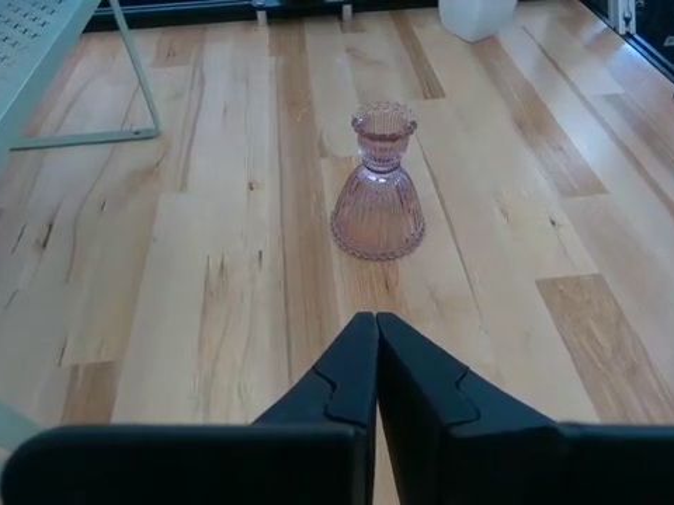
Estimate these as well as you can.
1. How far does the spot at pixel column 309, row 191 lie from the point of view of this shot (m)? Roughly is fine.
0.37 m
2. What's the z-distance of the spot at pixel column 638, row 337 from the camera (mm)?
279 mm
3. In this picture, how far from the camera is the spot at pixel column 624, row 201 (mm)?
359 mm
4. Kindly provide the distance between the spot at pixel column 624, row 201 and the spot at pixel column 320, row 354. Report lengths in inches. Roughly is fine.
11 in
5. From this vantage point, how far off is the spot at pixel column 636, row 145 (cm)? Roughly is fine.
41 cm
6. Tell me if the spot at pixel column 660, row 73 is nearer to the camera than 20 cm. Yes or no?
no
